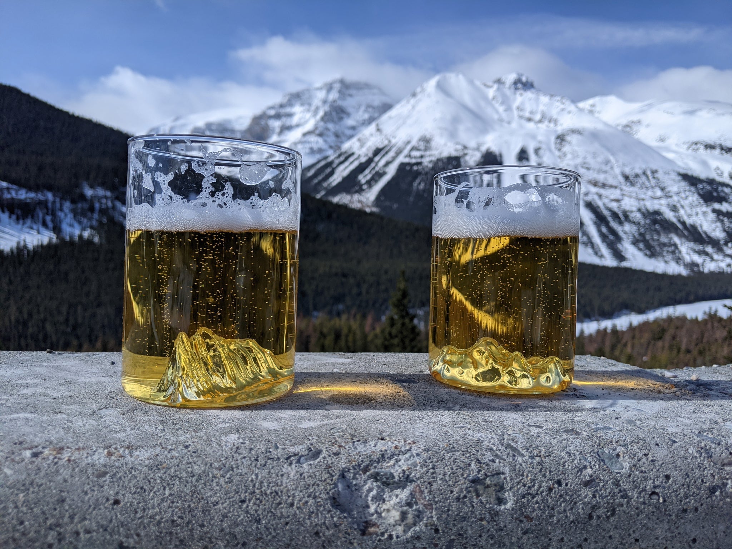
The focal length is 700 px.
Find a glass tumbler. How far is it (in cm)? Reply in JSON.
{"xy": [210, 271], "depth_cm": 33.1}
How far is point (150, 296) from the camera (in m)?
0.333
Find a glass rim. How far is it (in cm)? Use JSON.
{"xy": [222, 139], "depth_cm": 33.5}
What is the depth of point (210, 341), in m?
0.329
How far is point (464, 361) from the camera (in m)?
0.387
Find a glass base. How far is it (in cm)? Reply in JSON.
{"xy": [207, 373], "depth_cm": 33.0}
